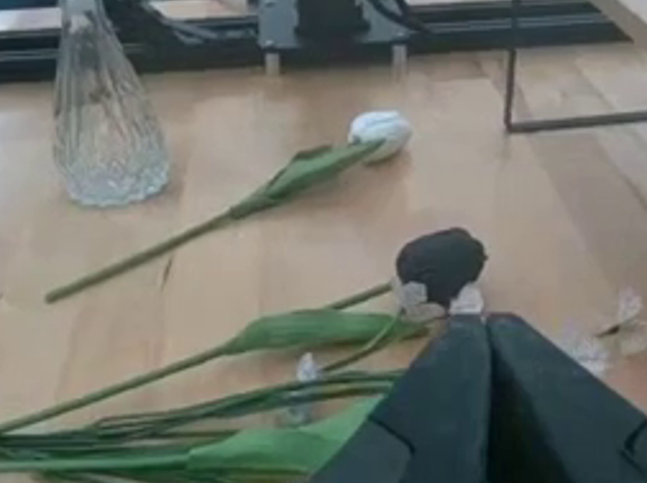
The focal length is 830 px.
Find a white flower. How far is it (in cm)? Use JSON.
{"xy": [384, 126], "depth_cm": 54.9}
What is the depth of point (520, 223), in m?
0.502
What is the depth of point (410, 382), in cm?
8.4
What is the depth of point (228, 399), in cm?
37.0
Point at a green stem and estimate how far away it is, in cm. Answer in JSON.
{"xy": [218, 221], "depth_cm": 50.1}
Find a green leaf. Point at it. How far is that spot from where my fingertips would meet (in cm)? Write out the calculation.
Where the fingertips would meet: at (486, 359), depth ≈ 10.9 cm
Green leaf: at (320, 162), depth ≈ 53.0 cm
Ahead = object depth - fingertip depth = 53.0 - 10.9 = 42.1 cm
Right of the fingertips ≈ -6.5 cm
Down from the fingertips ≈ -5.4 cm
Total distance = √(ahead² + right² + down²) = √(42.1² + (-6.5)² + (-5.4)²) = 42.9 cm
